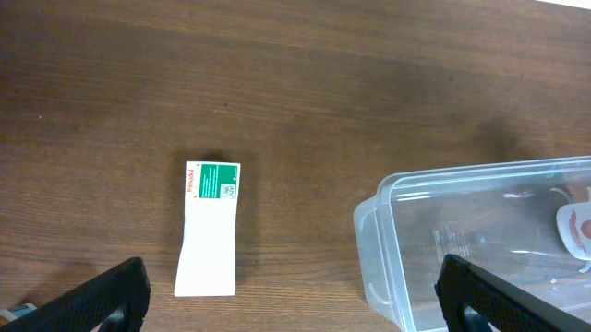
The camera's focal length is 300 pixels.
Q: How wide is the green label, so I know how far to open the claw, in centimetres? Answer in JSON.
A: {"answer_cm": 3.2}
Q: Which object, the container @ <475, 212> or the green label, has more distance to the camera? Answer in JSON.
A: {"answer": "container"}
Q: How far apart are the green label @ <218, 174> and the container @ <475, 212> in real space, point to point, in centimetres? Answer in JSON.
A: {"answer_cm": 29.4}
